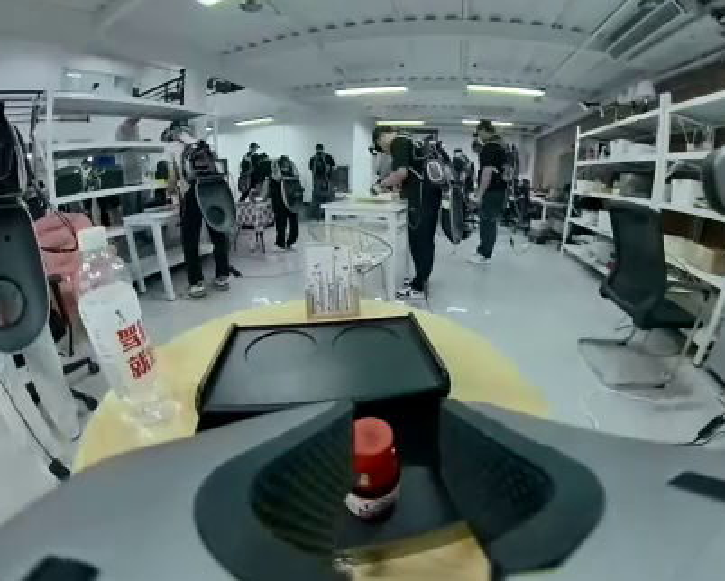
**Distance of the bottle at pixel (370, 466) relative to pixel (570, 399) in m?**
roughly 1.47 metres

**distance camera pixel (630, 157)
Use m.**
roughly 1.81 metres

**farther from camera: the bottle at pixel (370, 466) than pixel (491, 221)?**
no

